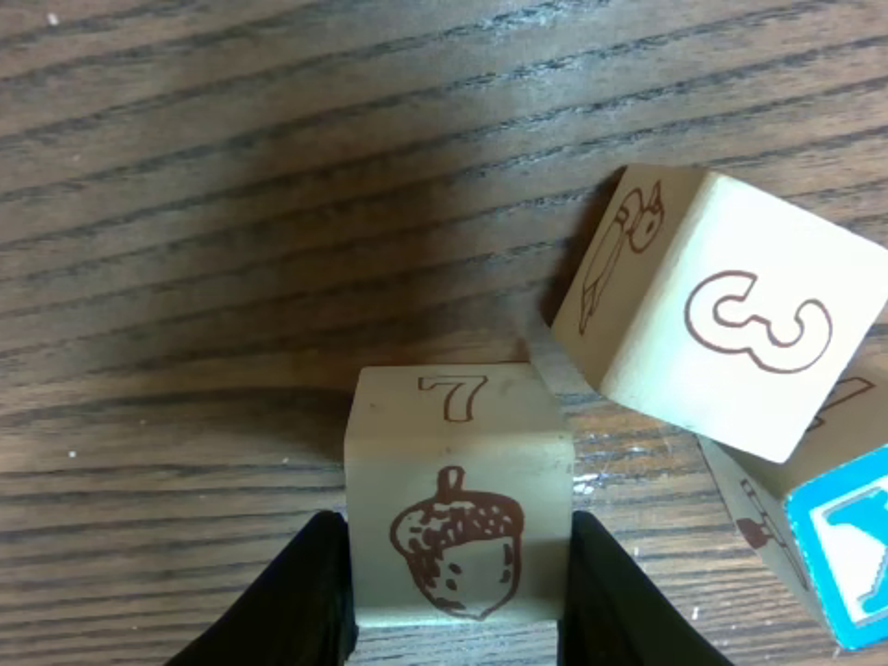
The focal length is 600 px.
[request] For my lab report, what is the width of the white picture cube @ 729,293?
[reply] approximately 4 centimetres
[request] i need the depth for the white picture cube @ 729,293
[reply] approximately 7 centimetres
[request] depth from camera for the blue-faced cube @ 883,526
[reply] approximately 8 centimetres
